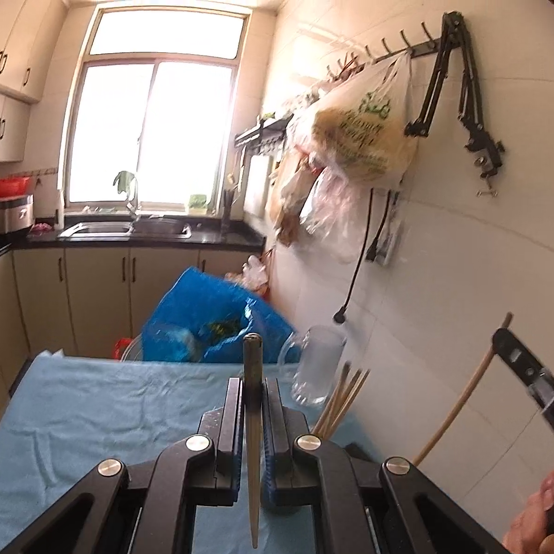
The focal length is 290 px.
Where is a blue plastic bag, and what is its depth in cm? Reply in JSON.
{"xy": [176, 333], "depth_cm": 82.7}
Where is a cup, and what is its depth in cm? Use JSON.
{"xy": [321, 346], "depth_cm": 53.0}
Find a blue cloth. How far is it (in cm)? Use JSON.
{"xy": [73, 413], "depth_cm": 42.9}
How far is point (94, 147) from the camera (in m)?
1.56
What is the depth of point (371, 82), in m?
0.42
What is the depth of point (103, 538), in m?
0.04
